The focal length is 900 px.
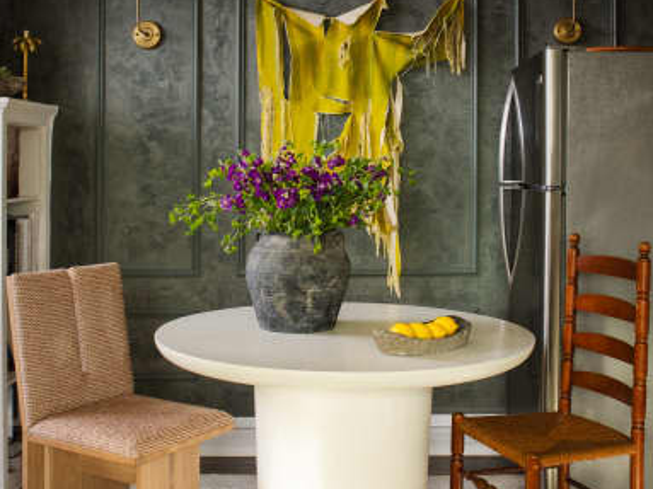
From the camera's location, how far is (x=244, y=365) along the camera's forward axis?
7.50 ft

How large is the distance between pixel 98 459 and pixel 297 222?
3.16ft

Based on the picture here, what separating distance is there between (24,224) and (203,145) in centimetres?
88

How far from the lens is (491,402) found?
14.0ft

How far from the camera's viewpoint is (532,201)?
3479 millimetres

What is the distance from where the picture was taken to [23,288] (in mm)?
2869

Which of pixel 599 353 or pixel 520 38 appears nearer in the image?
pixel 599 353

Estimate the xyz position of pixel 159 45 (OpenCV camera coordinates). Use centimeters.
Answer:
(-78, -94, 425)

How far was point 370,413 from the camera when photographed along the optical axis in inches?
99.6

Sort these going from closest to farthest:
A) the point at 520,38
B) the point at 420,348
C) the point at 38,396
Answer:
the point at 420,348 < the point at 38,396 < the point at 520,38

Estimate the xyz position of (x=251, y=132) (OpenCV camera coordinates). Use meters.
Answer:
(-0.35, -0.53, 4.26)

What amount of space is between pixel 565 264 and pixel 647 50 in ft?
2.78

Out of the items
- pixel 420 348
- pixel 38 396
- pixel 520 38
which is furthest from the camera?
pixel 520 38

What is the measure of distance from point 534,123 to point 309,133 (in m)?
1.18

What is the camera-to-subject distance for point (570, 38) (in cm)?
410

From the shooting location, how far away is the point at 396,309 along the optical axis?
10.2 ft

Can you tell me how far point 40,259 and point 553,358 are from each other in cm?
219

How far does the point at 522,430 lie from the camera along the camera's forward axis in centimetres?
273

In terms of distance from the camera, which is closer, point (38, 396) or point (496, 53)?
point (38, 396)

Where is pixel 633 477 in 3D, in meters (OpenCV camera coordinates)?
(0.92, 0.70, 2.67)

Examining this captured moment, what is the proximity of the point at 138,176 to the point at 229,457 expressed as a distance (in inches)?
53.6

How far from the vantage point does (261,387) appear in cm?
269
